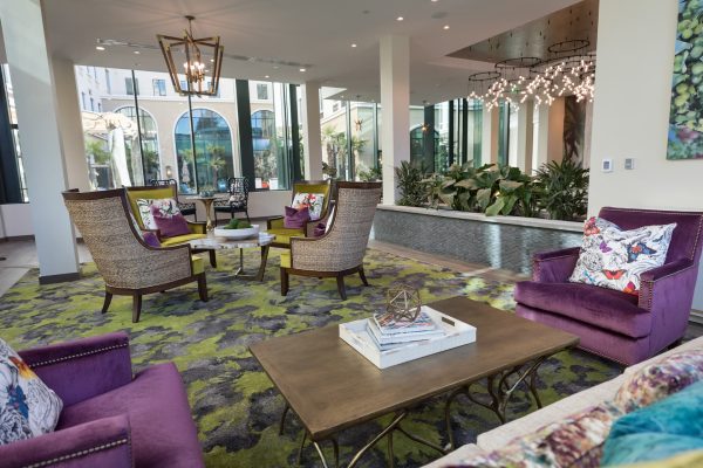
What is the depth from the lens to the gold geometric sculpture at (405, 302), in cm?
168.4
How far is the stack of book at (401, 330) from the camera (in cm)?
161.5
